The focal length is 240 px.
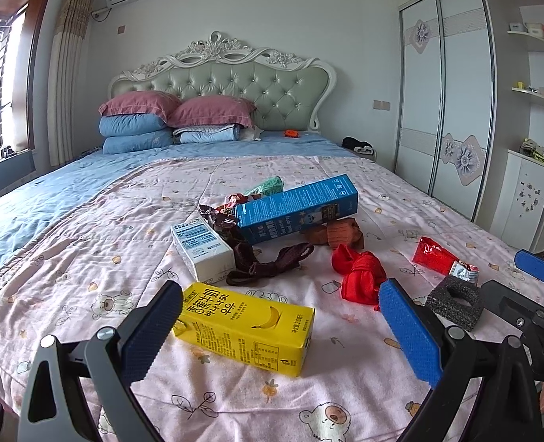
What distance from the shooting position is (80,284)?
0.25 metres

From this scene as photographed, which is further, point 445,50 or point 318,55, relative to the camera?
point 318,55

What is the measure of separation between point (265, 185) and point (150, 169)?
57.7 centimetres

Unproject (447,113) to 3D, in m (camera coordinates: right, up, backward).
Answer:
(1.396, 0.854, -1.433)

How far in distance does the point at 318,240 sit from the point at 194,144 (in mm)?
1422

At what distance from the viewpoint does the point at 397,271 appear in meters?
0.29

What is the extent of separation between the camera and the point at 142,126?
1.46m

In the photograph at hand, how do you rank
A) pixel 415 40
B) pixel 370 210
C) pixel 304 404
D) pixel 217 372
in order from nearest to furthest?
pixel 304 404 → pixel 217 372 → pixel 370 210 → pixel 415 40

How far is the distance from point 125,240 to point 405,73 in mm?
2643

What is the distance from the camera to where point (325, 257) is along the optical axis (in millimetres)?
329

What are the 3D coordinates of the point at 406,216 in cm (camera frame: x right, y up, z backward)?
(28.3, 0.7, -45.9)

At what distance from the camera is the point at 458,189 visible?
1.43 metres

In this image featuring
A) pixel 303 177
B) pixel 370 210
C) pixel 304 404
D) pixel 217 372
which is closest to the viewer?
pixel 304 404

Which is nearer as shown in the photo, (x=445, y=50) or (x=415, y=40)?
(x=445, y=50)

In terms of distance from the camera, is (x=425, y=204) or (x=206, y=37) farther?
(x=206, y=37)

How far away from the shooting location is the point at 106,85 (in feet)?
5.73

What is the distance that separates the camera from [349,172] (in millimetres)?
772

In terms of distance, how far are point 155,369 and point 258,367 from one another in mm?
90

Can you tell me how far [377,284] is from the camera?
9.46 inches

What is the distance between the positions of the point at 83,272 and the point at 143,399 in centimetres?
22.8

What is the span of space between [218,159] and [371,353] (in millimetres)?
918

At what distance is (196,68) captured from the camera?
5.824 ft

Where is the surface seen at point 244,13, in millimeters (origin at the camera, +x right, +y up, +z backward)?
(-276, 1899, -1624)
